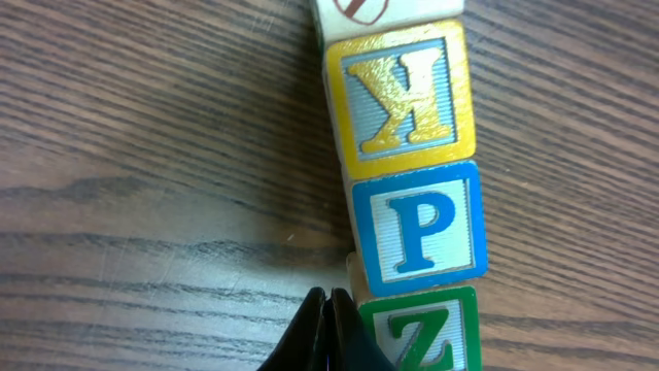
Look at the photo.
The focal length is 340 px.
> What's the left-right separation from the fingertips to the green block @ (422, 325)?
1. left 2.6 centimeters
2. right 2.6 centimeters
2
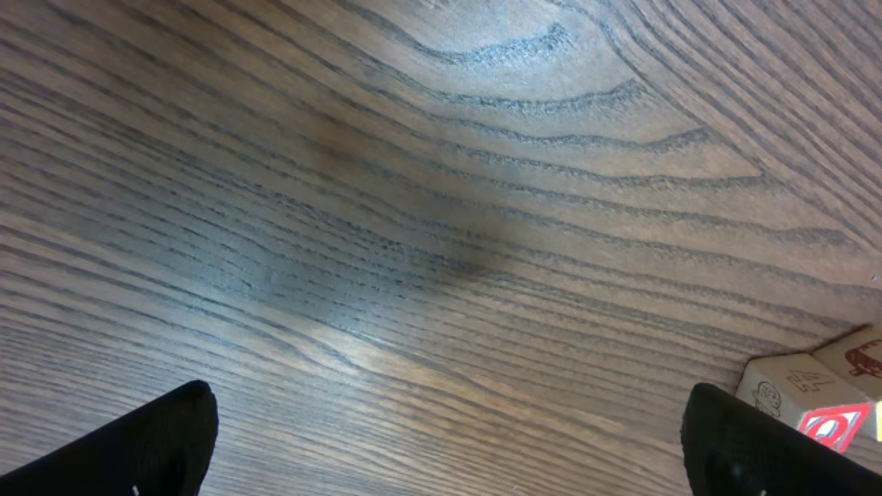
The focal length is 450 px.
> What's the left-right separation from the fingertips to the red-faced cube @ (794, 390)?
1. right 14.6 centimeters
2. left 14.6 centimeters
1
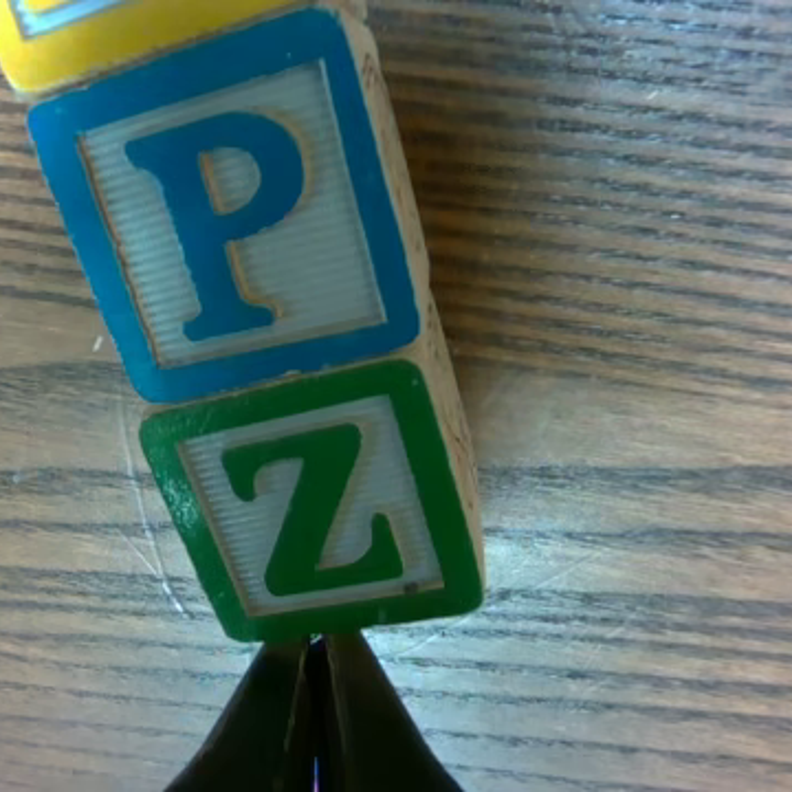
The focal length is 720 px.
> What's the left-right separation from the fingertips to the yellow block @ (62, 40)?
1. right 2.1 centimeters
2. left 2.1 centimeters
2
